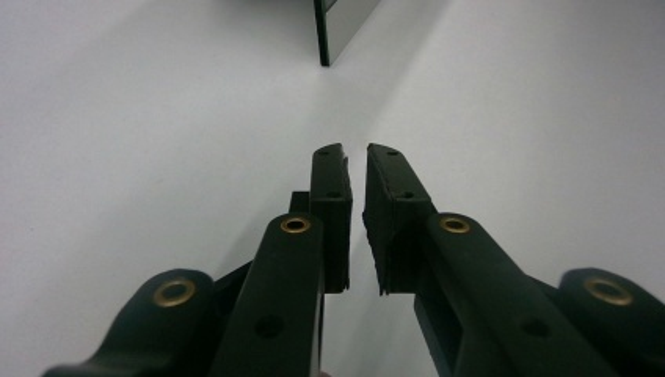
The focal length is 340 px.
the surface at (289, 242) depth (from camera) (cm): 7
z offset the surface at (283, 137) from the surface at (424, 294) (cm): 7
d(the surface at (283, 137), the surface at (424, 294)) (cm): 10
